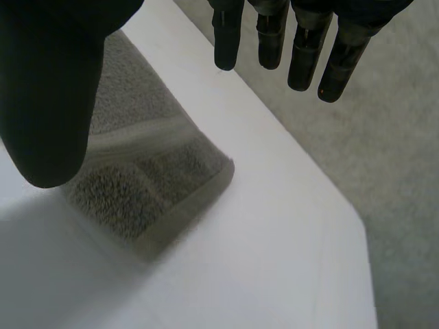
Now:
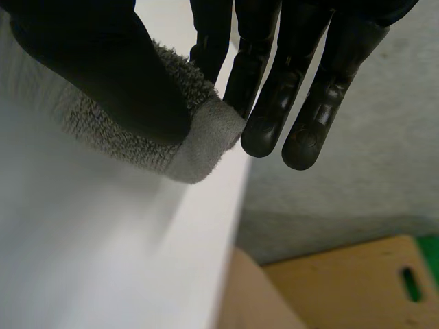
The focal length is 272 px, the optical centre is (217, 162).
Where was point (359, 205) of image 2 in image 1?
out of view
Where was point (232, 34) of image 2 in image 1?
[327, 169]
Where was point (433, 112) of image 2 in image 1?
out of view
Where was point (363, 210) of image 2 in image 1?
out of view
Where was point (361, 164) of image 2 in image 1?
out of view
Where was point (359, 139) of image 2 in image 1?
out of view
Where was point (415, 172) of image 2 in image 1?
out of view
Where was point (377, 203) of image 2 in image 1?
out of view
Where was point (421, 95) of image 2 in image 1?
out of view
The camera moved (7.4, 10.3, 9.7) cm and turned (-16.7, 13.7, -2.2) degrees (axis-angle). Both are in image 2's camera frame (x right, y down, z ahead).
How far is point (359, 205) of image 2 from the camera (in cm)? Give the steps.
In image 1: out of view, so can't triangulate
Depth by eye ~ 77.1 cm
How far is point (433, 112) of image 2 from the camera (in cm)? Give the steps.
In image 1: out of view, so can't triangulate
Depth by eye ~ 56.9 cm
